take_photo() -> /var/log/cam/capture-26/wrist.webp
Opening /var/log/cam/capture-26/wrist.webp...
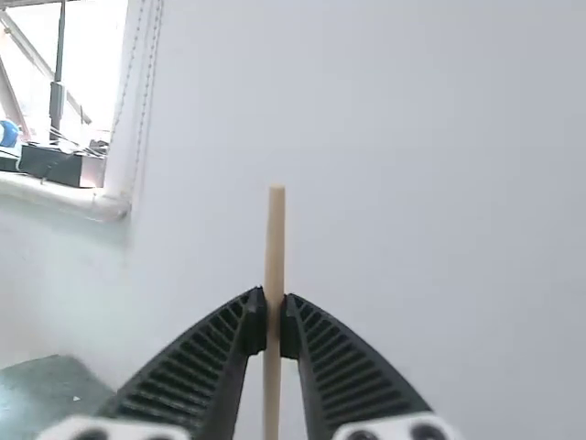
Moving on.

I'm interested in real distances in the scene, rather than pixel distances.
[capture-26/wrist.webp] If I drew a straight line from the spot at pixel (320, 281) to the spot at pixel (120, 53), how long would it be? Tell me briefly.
43.8 cm or so.
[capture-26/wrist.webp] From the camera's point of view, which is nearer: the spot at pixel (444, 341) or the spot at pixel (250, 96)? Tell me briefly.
Should be the spot at pixel (444, 341).
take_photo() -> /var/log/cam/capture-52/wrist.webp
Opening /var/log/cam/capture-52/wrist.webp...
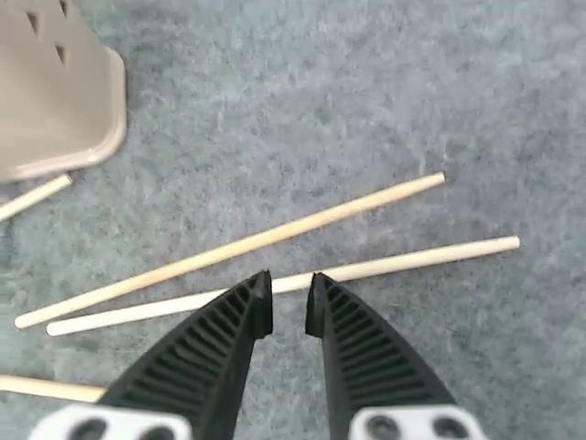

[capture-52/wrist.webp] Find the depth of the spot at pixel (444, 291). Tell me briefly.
16.1 cm or so.
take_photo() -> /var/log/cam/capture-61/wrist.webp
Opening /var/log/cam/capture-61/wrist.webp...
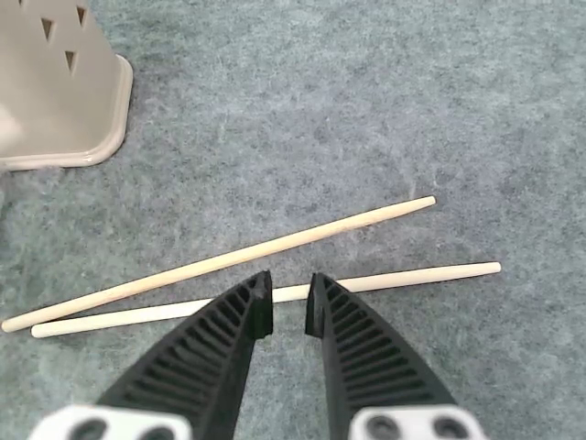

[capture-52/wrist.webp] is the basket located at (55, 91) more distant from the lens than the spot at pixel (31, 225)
no
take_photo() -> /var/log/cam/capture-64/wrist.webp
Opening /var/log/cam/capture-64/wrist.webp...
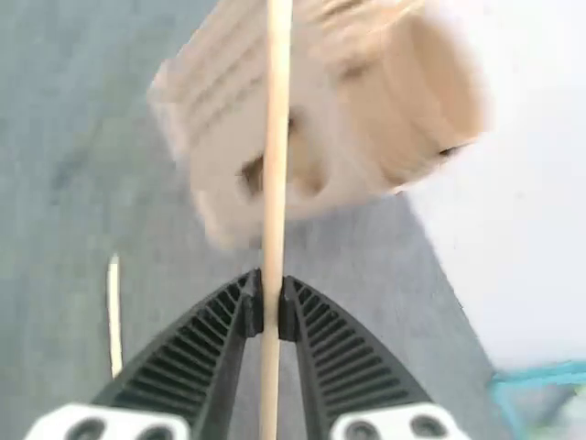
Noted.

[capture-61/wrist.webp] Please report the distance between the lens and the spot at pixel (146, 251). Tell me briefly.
Approximately 18.5 cm.
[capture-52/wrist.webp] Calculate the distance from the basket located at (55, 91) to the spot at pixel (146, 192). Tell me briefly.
Around 5.4 cm.
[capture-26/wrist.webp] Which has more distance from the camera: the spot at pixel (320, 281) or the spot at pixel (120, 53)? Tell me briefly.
Probably the spot at pixel (120, 53).
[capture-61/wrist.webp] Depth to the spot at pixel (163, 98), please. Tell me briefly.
22.0 cm, roughly.
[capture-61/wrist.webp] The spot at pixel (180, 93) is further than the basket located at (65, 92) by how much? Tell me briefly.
Something like 5.1 cm.
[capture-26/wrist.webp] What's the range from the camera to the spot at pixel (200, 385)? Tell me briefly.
The camera is 8.7 cm from the spot at pixel (200, 385).
